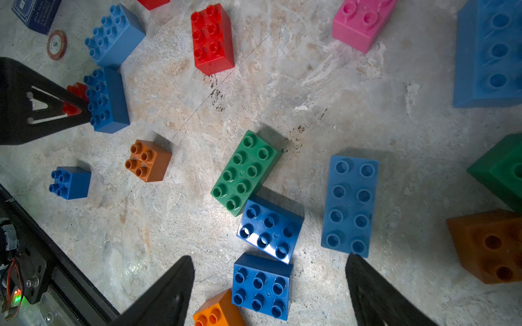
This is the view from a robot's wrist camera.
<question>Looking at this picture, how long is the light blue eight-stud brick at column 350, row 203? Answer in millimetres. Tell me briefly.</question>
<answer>Probably 63 mm.</answer>
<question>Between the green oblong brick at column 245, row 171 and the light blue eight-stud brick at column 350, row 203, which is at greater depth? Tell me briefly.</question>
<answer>The green oblong brick.</answer>
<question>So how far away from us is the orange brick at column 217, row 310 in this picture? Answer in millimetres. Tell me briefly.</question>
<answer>It's roughly 158 mm from the lens.</answer>
